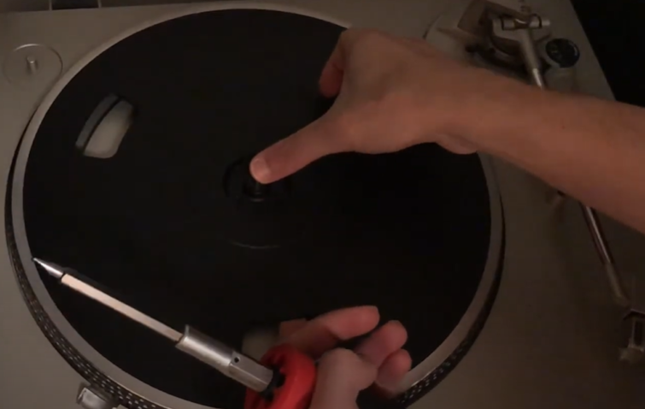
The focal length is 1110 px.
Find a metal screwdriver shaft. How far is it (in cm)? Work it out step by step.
Location: (180, 340)
Edge pixels: (33, 261), (271, 382)
Span in pixels = sqrt((271 - 33)^2 + (382 - 261)^2) = 267 px
Real span ≈ 14.5 cm
Distance = focal length * real span / span in pixels = 1110 * 14.5 / 267 = 60.3 cm
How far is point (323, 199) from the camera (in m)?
0.75
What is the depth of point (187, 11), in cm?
82.0
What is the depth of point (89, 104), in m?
0.75
